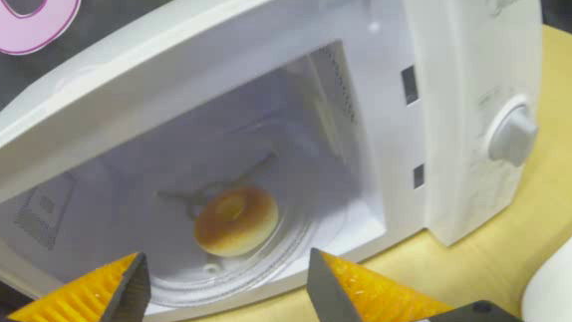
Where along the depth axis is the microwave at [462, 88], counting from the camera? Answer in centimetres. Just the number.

14.2

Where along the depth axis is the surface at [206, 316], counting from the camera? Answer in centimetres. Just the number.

27.8

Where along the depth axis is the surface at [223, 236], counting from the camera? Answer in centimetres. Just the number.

27.7

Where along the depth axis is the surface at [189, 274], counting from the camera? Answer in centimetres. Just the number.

26.5

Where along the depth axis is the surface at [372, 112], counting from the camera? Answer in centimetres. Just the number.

16.8

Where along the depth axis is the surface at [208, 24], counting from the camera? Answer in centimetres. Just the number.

11.1

